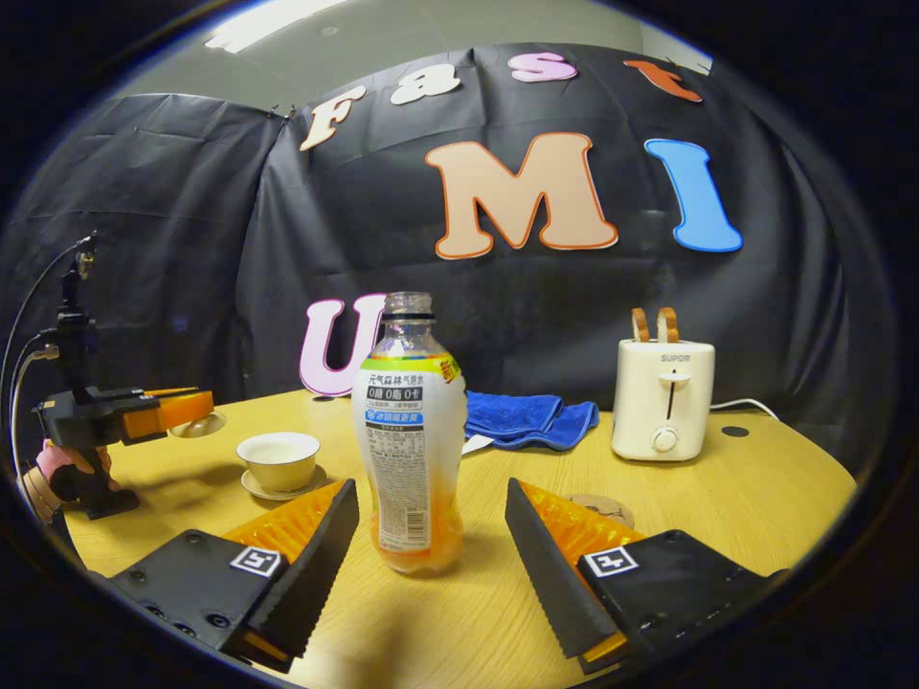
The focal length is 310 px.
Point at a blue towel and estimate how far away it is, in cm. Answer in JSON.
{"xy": [508, 419], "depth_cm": 48.2}
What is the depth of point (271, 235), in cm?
83.4
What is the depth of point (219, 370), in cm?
86.6
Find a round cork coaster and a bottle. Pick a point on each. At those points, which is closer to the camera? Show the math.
Round cork coaster: pixel (597, 503), depth: about 24.3 cm
Bottle: pixel (411, 400), depth: about 14.6 cm
Depths: 14.6 < 24.3
Answer: bottle
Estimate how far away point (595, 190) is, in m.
0.47
